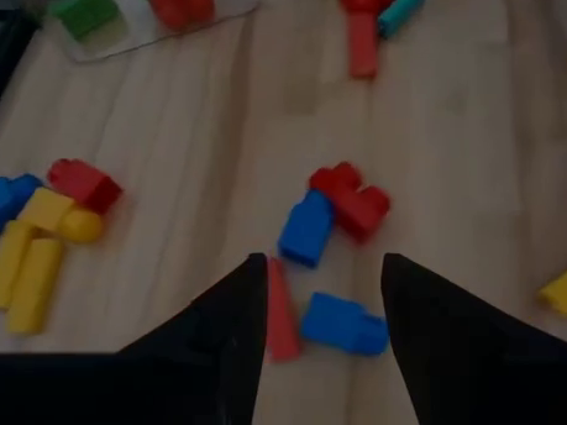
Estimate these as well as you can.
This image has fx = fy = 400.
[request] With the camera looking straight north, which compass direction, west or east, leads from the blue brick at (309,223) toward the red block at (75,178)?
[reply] west
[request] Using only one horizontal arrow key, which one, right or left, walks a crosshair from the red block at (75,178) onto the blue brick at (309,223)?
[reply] right
